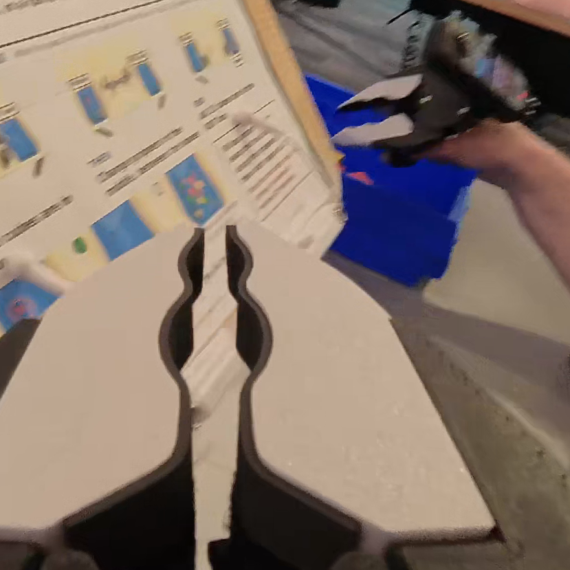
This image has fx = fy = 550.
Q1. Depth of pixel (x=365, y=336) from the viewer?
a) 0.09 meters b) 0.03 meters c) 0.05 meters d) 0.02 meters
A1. a

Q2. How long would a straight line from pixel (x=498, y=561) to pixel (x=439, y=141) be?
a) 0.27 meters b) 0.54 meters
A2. b

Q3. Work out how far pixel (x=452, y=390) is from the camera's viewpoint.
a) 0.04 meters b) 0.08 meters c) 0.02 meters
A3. b

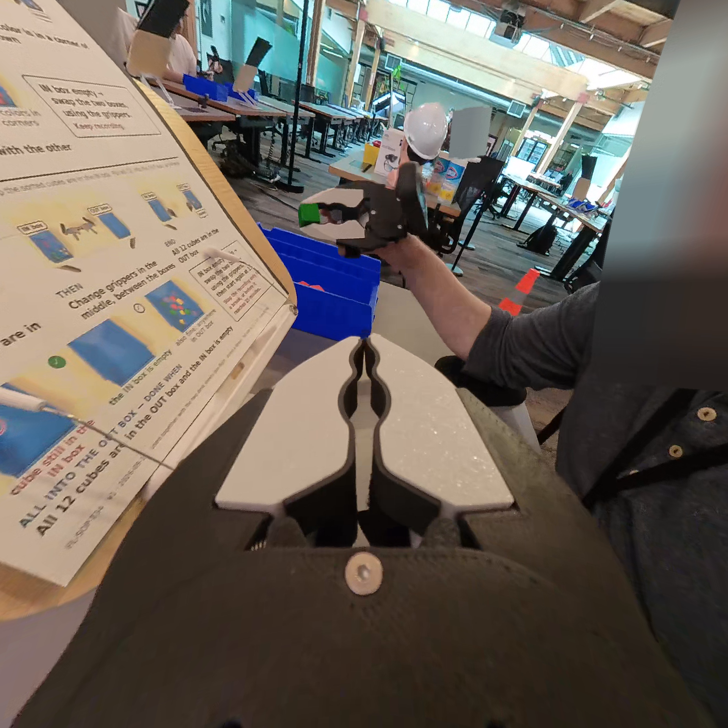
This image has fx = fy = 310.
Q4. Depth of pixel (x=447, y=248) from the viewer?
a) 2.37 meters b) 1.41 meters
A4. a

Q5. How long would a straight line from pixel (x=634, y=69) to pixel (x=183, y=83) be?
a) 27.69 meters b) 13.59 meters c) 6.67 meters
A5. c

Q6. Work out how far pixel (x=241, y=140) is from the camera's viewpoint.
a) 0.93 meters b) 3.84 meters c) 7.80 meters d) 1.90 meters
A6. b

